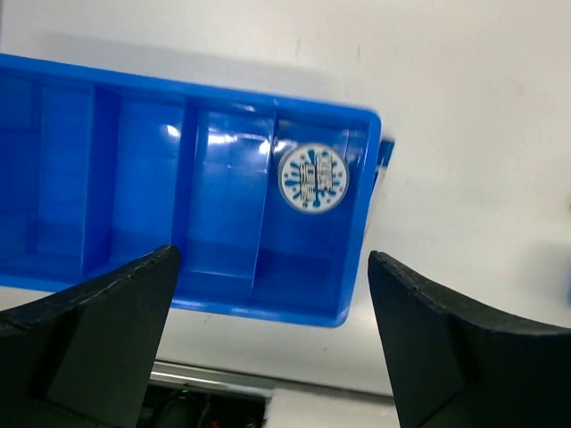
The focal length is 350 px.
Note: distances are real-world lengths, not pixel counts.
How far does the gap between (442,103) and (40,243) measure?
1.539 feet

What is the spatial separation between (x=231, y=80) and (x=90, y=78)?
0.137m

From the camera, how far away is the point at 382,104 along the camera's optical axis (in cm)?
37.9

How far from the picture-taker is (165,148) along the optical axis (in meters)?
0.374

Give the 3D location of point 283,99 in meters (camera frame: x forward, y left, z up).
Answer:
(0.294, 0.002, 0.099)

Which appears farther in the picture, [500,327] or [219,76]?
[219,76]

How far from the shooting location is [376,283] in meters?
0.135

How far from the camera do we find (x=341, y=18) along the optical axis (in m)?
0.365

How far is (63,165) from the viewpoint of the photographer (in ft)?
1.226

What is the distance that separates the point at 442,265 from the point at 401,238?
60mm

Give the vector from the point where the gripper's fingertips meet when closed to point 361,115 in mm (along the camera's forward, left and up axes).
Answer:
(150, -71, 104)

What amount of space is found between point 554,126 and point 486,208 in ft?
0.378

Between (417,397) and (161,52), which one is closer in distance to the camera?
(417,397)

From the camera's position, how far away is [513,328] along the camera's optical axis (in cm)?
6.6

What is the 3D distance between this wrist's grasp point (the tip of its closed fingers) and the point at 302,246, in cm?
24.9

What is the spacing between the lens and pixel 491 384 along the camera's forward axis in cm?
6.2

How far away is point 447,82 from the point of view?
37.7 cm

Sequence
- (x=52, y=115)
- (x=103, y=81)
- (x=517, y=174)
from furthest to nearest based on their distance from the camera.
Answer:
(x=517, y=174) > (x=52, y=115) > (x=103, y=81)

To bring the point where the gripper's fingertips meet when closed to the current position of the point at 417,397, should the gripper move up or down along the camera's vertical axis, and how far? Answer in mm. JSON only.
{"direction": "down", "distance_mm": 32}

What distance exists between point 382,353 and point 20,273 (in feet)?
1.288

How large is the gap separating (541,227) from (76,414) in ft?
1.554

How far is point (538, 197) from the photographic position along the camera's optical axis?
15.64 inches

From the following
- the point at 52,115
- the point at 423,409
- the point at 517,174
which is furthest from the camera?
the point at 517,174

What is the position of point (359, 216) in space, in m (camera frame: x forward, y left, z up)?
(0.312, -0.065, 0.001)

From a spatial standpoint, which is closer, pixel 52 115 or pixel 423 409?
pixel 423 409

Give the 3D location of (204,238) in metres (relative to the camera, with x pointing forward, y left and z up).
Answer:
(0.390, 0.090, -0.024)

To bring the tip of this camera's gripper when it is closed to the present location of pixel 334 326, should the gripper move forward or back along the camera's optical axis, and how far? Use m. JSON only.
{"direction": "forward", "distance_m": 0.177}
